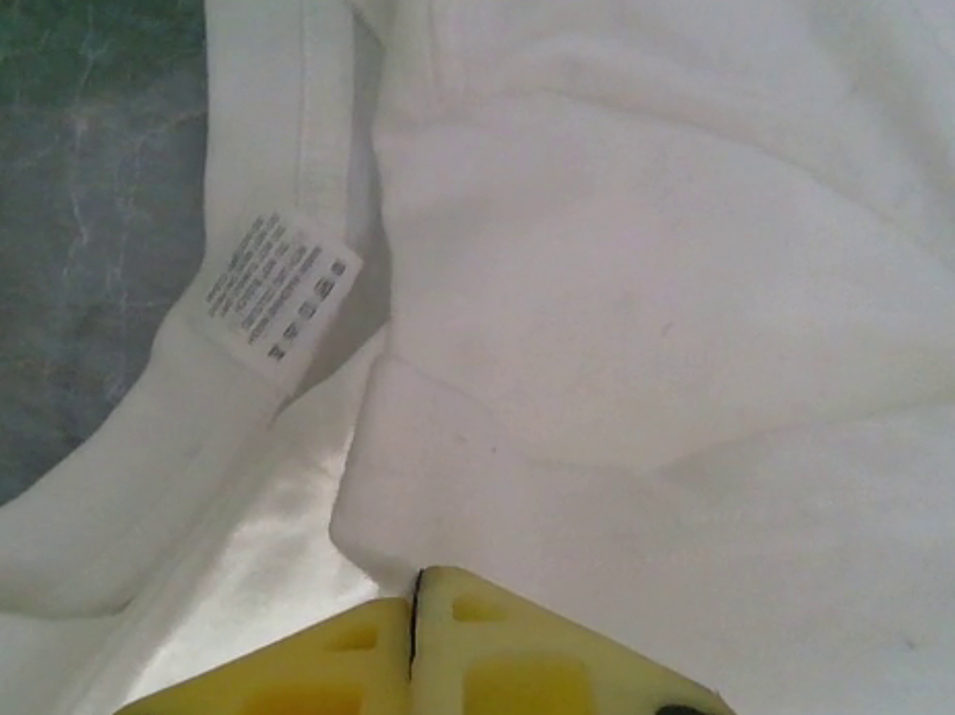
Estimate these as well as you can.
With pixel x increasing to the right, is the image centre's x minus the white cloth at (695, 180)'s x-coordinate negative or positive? negative
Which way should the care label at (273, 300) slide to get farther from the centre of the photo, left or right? left
